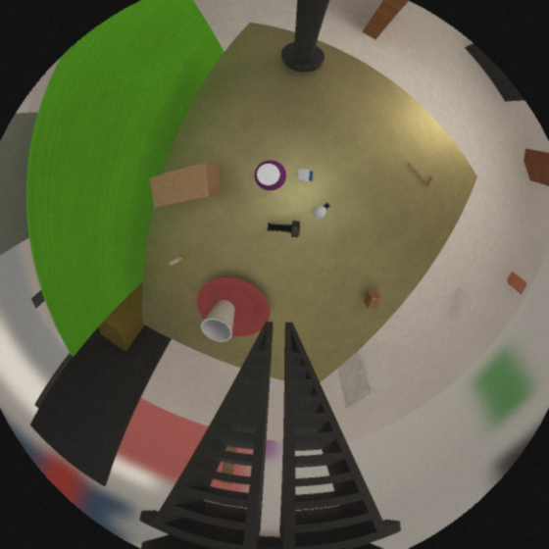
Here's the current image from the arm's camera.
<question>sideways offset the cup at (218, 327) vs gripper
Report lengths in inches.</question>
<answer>6.4 to the left</answer>
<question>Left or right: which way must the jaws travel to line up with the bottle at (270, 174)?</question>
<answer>left</answer>
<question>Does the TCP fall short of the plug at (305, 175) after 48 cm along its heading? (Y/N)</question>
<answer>N</answer>
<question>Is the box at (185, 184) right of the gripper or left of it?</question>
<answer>left</answer>
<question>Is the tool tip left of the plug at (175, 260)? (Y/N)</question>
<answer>N</answer>
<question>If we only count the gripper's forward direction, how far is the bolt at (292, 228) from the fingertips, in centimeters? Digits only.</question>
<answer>28.4</answer>
